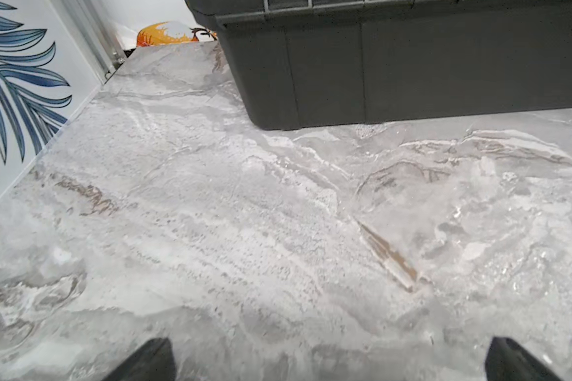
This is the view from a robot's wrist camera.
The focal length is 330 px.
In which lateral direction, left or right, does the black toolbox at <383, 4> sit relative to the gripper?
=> right
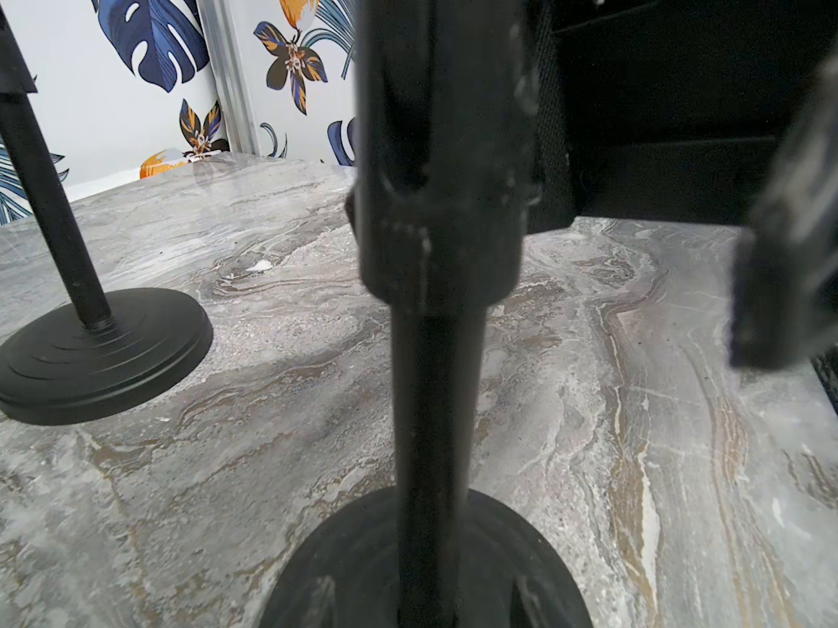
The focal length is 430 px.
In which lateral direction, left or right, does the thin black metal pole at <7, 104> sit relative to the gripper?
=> left
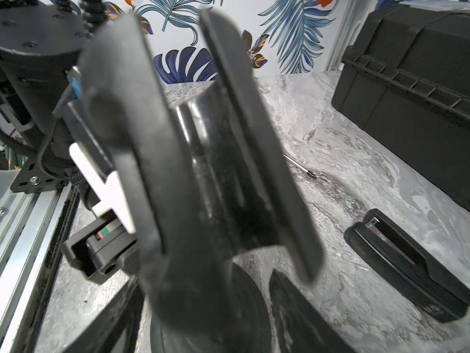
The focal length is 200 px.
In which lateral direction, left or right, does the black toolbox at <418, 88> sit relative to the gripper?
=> right
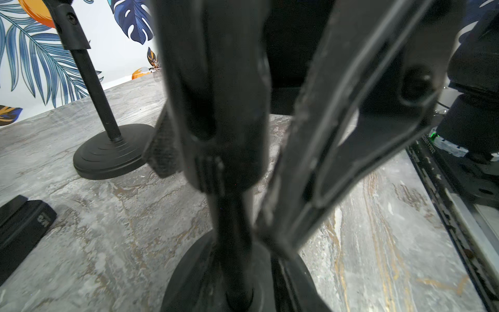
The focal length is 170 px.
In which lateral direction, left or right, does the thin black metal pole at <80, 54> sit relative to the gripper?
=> left
